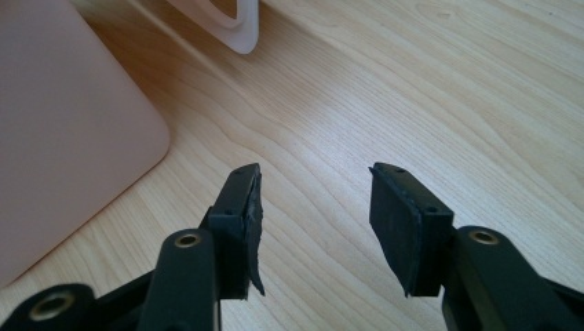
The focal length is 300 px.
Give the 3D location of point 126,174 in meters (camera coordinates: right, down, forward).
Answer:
(-0.102, 0.006, 0.184)

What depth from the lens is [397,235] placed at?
0.274 feet

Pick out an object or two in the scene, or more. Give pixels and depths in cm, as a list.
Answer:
- box wall [61,131]: 13.9 cm

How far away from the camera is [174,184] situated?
0.195 meters

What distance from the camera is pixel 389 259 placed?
0.296ft

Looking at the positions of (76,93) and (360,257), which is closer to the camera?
(76,93)

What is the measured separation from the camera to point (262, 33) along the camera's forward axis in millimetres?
245

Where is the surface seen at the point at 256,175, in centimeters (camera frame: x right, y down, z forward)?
(-1.2, 0.4, 10.1)

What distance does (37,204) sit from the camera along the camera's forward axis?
0.507 feet

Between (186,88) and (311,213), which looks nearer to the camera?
(311,213)

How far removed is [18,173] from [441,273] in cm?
17.7

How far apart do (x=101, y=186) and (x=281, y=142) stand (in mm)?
113

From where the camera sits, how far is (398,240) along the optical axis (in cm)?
8.3

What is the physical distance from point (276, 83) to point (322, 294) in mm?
147

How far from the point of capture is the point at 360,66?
0.222 meters

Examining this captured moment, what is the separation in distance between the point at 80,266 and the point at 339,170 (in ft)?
0.548

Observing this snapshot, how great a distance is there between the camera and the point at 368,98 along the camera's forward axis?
210 mm
